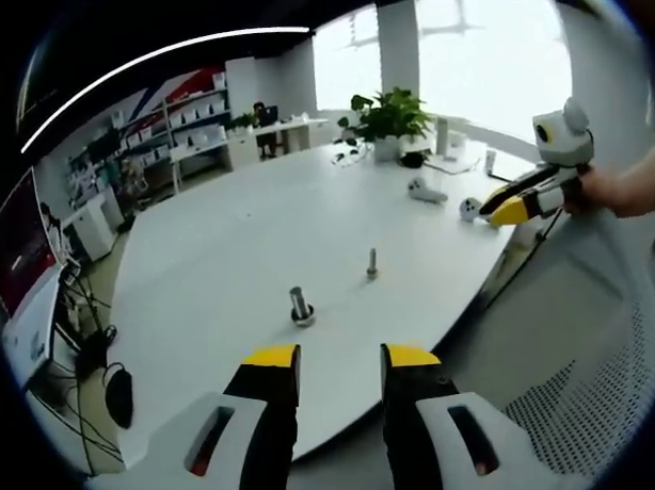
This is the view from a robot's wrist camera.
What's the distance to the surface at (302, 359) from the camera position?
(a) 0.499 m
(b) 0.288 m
b
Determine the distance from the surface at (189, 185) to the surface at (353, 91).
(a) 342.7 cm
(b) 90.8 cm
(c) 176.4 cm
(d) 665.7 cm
a
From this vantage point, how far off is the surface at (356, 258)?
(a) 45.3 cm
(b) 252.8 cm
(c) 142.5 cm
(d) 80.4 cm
a
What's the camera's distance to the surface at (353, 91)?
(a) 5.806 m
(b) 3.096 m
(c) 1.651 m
b
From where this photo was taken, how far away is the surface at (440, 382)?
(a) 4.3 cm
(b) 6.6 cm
b
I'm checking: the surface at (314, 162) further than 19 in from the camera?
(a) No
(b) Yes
b
